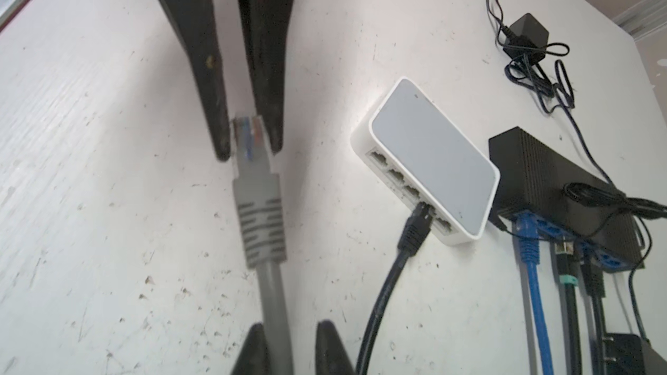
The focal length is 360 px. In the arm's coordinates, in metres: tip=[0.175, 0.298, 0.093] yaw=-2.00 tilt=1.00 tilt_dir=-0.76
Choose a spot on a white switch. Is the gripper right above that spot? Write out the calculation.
White switch: pixel (430, 153)
Going straight down, the gripper lands at: (204, 331)
Error right in the picture ≈ 0.139 m
Error up in the picture ≈ 0.100 m
Picture right, in the arm's axes = (cos(yaw), sin(yaw)) = (cos(-2.00), sin(-2.00)) = (-0.416, -0.909)
Picture up, in the arm's axes = (-sin(yaw), cos(yaw)) = (0.909, -0.416)
Move = error right × picture right + error up × picture up = 0.139 × (-0.416, -0.909) + 0.100 × (0.909, -0.416) = (0.033, -0.168) m
Target = tip + move = (0.175, 0.298) + (0.033, -0.168) = (0.208, 0.130) m
Distance to move = √(0.033² + (-0.168)²) = 0.171 m
Lined up (within 0.02 m)? 0.171 ≥ 0.02, so no
